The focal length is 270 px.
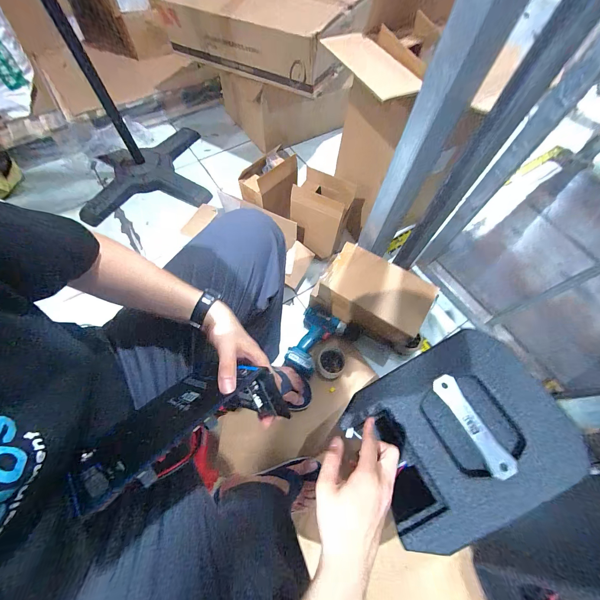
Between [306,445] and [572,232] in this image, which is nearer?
[306,445]

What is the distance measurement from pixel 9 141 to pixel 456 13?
153.8 cm

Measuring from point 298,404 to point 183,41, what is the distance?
1343 millimetres

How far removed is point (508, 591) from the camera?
0.56 meters

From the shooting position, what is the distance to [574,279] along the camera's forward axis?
883mm

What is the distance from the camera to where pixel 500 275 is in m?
0.92

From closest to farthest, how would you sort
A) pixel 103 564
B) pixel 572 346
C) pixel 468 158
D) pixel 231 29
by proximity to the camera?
pixel 103 564 → pixel 468 158 → pixel 572 346 → pixel 231 29

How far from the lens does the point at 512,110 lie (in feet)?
1.60

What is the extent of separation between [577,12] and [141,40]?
166.2 cm

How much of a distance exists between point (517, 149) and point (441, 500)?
67.7 cm

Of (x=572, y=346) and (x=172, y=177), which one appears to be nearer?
(x=572, y=346)

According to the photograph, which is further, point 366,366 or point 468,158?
point 366,366

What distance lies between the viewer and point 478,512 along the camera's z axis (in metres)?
0.39

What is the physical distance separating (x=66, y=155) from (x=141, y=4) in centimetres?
72.7

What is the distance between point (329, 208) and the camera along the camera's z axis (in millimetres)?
792

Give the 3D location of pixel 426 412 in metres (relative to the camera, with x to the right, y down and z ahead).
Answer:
(0.213, 0.188, 0.451)

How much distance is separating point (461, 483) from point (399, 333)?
36.5 centimetres

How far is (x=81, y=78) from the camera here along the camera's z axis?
1.34m

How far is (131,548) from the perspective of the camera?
0.33 m

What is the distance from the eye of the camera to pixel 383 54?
0.57 metres

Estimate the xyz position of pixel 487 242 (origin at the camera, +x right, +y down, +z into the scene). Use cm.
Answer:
(68.9, -21.3, 98.9)

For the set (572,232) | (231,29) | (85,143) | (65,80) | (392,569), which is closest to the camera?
(392,569)

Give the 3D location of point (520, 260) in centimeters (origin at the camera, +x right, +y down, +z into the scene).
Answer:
(77.1, -13.8, 94.0)
